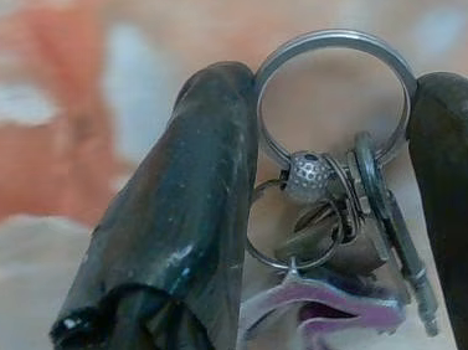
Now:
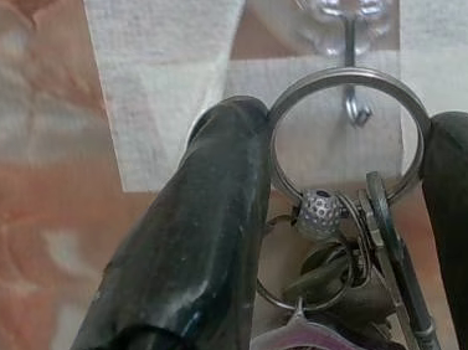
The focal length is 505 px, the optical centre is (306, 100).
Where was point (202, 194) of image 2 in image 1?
on the gripper
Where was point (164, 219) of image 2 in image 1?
on the gripper
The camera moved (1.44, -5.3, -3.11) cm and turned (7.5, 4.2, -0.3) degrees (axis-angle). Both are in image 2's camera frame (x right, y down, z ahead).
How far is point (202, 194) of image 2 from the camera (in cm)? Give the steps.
Match in image 1: it moves with the camera, so can't triangulate
Estimated depth: about 6.5 cm
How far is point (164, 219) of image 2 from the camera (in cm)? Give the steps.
Match in image 1: it moves with the camera, so can't triangulate
Estimated depth: about 6.2 cm
